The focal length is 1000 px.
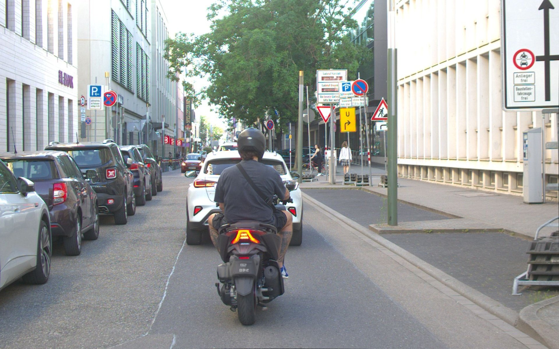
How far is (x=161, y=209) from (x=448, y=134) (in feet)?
42.8

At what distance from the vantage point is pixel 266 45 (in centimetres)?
5455

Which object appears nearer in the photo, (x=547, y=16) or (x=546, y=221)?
(x=547, y=16)

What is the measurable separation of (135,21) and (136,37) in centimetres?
133

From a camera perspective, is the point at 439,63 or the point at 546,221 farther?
the point at 439,63

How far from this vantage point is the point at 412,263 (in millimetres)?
13665

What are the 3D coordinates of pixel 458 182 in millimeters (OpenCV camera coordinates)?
(5976, 378, 33014)

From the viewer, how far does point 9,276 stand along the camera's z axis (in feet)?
30.3

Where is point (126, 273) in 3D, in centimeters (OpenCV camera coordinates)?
(-185, 125, 1226)

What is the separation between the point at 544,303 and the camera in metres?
9.64

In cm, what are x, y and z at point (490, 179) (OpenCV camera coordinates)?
(633, 24, 2971)

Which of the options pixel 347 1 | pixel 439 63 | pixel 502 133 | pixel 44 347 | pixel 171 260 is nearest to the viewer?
pixel 44 347

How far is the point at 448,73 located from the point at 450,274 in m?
22.1

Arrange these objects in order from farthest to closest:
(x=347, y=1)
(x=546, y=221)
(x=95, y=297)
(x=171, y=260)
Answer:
1. (x=347, y=1)
2. (x=546, y=221)
3. (x=171, y=260)
4. (x=95, y=297)

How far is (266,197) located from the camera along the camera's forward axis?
8757mm

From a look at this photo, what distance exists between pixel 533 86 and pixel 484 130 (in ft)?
62.0

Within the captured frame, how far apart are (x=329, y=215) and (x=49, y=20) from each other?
1735 centimetres

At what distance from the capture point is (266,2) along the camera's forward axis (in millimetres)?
61921

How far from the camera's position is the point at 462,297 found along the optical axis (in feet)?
34.8

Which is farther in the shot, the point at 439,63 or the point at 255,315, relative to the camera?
the point at 439,63

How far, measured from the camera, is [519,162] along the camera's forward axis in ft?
83.1

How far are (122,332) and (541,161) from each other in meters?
15.3

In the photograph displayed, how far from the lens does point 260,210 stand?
8.75 m
